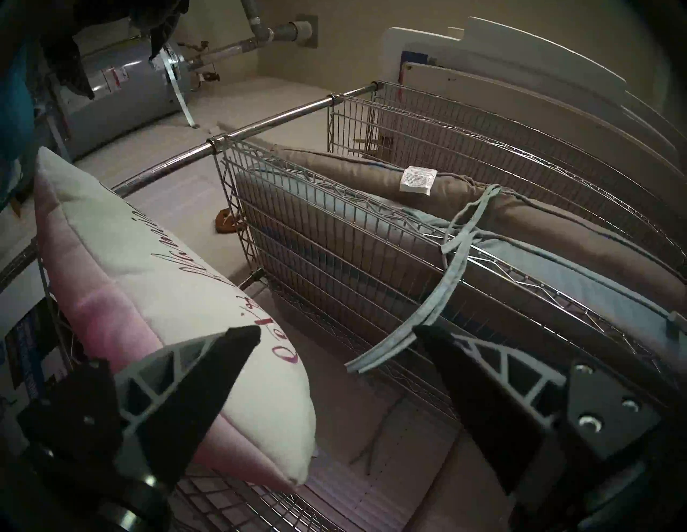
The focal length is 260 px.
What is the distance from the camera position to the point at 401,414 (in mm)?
688

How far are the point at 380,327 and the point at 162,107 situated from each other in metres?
2.269

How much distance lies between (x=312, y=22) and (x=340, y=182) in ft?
8.047

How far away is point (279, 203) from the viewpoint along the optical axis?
52.0 centimetres

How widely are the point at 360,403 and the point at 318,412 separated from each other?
120 mm

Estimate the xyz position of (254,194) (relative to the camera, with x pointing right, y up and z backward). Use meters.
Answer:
(-0.187, 0.146, -0.559)

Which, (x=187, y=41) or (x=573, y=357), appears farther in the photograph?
(x=187, y=41)

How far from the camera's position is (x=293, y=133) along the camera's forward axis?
5.553 feet

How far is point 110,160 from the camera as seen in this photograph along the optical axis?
1.453m

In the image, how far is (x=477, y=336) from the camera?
39.7 cm

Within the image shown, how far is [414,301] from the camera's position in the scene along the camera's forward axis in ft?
1.441

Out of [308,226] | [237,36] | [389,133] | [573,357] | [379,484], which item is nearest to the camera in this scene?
[573,357]

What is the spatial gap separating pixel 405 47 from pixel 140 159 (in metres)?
1.653

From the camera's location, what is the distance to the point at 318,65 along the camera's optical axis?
7.307ft

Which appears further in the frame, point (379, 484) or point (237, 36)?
point (237, 36)

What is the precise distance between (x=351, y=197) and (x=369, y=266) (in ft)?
0.407

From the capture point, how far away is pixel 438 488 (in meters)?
0.542

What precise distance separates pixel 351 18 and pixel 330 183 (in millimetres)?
2258

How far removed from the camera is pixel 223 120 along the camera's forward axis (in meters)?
1.826

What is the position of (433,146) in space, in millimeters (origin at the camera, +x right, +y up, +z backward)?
(299, 365, -798)

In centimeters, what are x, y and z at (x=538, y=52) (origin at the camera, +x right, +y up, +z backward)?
(54.9, 57.8, -55.2)

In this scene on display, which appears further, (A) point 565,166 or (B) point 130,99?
(B) point 130,99

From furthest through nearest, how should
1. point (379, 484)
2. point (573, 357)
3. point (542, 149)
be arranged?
point (542, 149) → point (379, 484) → point (573, 357)
